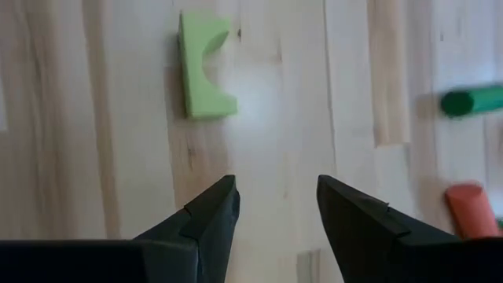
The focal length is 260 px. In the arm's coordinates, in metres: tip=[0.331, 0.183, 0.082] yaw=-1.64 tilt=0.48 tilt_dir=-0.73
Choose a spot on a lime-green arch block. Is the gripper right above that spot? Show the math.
Lime-green arch block: pixel (203, 31)
Going straight down, the gripper lands at: (235, 169)
Gap right in the image ≈ -0.028 m
Gap up in the image ≈ 0.084 m
Image right, in the arm's axes = (cos(yaw), sin(yaw)) = (cos(-1.64), sin(-1.64)) = (-0.069, -0.998)
Image up, in the arm's axes = (-sin(yaw), cos(yaw)) = (0.998, -0.069)
Move = gap right × image right + gap up × image up = -0.028 × (-0.069, -0.998) + 0.084 × (0.998, -0.069) = (0.086, 0.022) m
Target = tip + move = (0.331, 0.183) + (0.086, 0.022) = (0.417, 0.205) m
Length of the move = √(0.086² + 0.022²) = 0.089 m
Lined up (within 0.02 m)? 0.089 ≥ 0.02, so no
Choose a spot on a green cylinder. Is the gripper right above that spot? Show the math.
Green cylinder: pixel (464, 102)
Going straight down, the gripper lands at: (235, 169)
Gap right in the image ≈ 0.218 m
Gap up in the image ≈ 0.059 m
Image right, in the arm's axes = (cos(yaw), sin(yaw)) = (cos(-1.64), sin(-1.64)) = (-0.069, -0.998)
Image up, in the arm's axes = (-sin(yaw), cos(yaw)) = (0.998, -0.069)
Move = gap right × image right + gap up × image up = 0.218 × (-0.069, -0.998) + 0.059 × (0.998, -0.069) = (0.044, -0.222) m
Target = tip + move = (0.331, 0.183) + (0.044, -0.222) = (0.375, -0.039) m
Length of the move = √(0.044² + (-0.222)²) = 0.226 m
Lined up (within 0.02 m)? 0.226 ≥ 0.02, so no
